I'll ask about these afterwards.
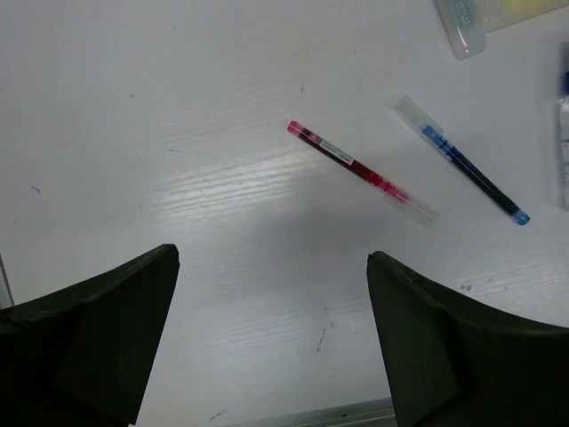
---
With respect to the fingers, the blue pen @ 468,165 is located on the right.
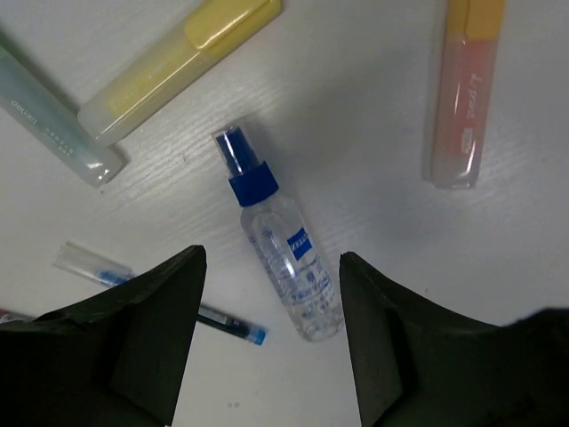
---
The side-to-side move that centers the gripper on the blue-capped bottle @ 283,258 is 5 millimetres right.
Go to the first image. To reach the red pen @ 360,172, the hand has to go right.
